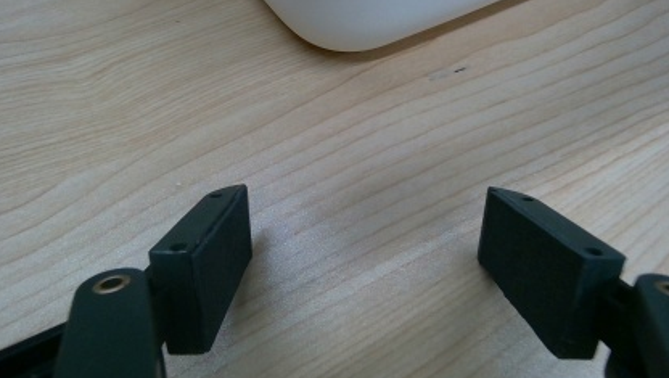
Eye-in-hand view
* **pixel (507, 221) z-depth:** 0.080 meters
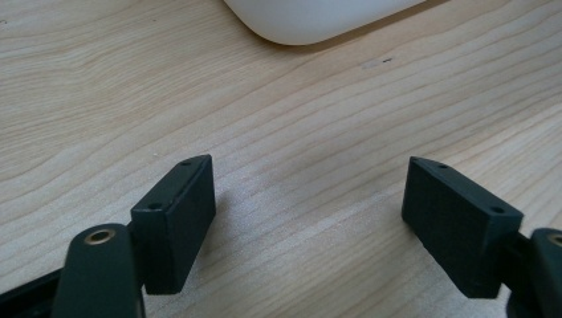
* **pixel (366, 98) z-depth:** 0.134 meters
